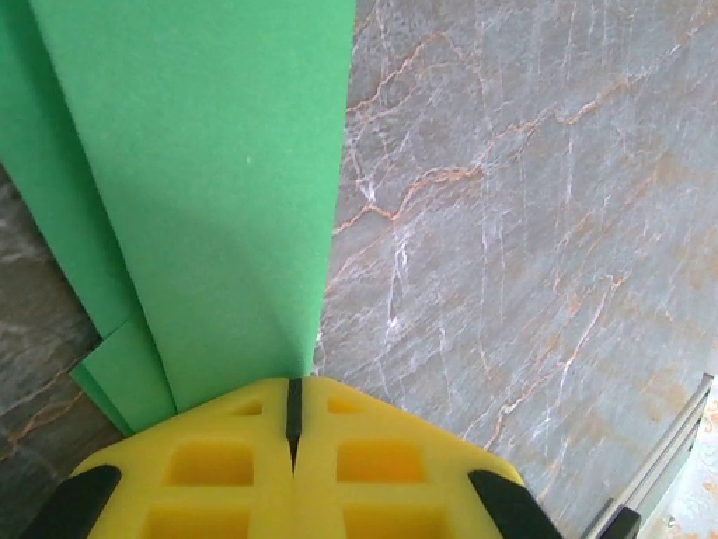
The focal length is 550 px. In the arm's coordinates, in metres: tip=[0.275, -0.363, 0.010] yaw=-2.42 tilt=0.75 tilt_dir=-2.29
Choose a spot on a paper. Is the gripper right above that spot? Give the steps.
Paper: pixel (195, 118)
Going straight down, the gripper lands at: (282, 401)
Gap right in the image ≈ -0.018 m
Gap up in the image ≈ 0.053 m
Image right, in the arm's axes = (cos(yaw), sin(yaw)) = (cos(-2.42), sin(-2.42)) = (-0.751, -0.661)
Image up, in the arm's axes = (-sin(yaw), cos(yaw)) = (0.661, -0.751)
Move = gap right * image right + gap up * image up = -0.018 * (-0.751, -0.661) + 0.053 * (0.661, -0.751) = (0.049, -0.028) m
New position = tip + move = (0.275, -0.363) + (0.049, -0.028) = (0.324, -0.391) m
Distance to move = sqrt(0.049^2 + (-0.028)^2) = 0.056 m
Lined up (within 0.02 m)? 0.056 >= 0.02, so no
